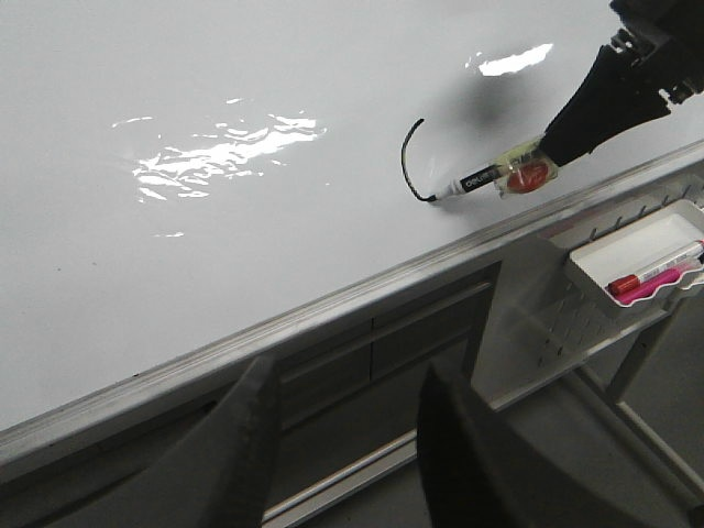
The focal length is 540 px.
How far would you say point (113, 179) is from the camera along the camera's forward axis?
1.045 ft

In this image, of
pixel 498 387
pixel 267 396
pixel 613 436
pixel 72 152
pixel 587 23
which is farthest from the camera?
pixel 613 436

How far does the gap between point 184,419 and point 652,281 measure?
49.6cm

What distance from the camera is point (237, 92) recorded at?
0.34 meters

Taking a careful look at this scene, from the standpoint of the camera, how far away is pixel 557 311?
2.255ft

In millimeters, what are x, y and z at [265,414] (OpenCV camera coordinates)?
(-16, 31, 98)

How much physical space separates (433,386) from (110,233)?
0.27m

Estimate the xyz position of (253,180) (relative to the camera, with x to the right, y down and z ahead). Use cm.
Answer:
(-6.4, -4.0, 35.2)

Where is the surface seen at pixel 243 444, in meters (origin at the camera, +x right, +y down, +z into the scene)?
(-0.016, 0.031, 0.082)

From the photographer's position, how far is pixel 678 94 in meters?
0.31

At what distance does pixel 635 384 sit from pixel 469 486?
4.022 feet

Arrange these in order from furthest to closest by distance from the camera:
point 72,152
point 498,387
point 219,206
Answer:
point 498,387 > point 219,206 > point 72,152

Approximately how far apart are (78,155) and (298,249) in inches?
5.66

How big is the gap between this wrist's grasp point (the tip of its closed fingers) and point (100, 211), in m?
0.25

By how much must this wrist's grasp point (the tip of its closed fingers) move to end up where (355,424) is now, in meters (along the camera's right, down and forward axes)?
(0.008, 0.360, 1.058)

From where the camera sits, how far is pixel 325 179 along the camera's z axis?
37.3 centimetres

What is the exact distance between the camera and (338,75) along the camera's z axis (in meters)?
0.37

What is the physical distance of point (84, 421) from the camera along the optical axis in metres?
0.33

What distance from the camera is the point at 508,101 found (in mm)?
425

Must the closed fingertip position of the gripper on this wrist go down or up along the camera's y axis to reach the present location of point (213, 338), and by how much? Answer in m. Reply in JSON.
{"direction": "down", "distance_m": 0.030}

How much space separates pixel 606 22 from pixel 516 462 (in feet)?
1.52

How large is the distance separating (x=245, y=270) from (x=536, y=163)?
0.21m

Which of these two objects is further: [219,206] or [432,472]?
[219,206]

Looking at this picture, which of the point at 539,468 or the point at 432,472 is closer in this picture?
the point at 539,468

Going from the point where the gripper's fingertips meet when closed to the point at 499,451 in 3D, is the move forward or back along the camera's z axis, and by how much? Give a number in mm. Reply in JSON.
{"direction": "back", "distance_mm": 38}

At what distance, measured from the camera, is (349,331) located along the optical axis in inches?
18.73

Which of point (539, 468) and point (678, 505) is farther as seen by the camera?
point (678, 505)
